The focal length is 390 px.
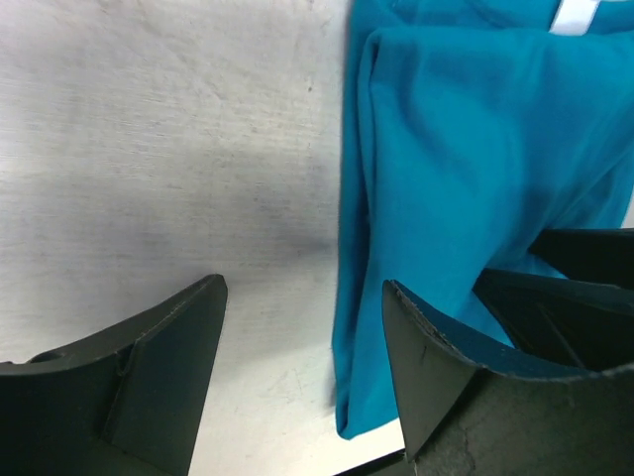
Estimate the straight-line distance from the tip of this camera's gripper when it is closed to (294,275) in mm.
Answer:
18

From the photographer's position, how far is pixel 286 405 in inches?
8.00

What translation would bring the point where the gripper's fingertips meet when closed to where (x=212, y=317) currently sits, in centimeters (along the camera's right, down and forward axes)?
(-3.0, 1.0, -1.5)

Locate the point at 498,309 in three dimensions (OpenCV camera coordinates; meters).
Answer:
(0.095, 0.035, 0.195)

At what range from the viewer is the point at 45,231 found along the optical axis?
112 mm

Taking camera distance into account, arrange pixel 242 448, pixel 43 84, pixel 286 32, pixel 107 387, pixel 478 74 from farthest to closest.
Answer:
pixel 242 448 > pixel 478 74 > pixel 286 32 > pixel 43 84 > pixel 107 387

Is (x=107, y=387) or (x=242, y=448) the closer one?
(x=107, y=387)

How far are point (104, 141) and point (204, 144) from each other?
0.029 m

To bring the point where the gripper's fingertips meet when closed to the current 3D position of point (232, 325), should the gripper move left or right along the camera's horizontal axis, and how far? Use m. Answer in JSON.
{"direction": "left", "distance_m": 0.029}

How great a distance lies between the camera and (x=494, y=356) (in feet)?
0.247

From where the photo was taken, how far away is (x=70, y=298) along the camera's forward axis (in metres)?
0.124

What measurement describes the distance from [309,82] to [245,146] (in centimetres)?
3.1

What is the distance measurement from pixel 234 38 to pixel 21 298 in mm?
102

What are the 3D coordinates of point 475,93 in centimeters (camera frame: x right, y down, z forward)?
(6.6, -5.9, 15.6)

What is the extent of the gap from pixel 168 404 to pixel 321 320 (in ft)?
0.331

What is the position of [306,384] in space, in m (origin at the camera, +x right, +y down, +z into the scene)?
(-0.003, 0.076, 0.204)

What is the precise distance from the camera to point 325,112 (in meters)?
0.140

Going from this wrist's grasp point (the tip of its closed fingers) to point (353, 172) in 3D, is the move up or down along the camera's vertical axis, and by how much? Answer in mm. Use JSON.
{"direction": "up", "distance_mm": 44}

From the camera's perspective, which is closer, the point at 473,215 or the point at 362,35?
the point at 362,35

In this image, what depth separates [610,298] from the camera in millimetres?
154

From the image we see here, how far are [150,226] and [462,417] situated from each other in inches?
4.17

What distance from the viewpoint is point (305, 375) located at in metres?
0.201

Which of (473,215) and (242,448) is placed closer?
(473,215)

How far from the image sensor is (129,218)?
0.402 feet

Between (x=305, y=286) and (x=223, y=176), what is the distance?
65 mm

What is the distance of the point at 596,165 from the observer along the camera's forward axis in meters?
0.206

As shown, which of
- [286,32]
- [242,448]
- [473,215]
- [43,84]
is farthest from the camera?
[242,448]
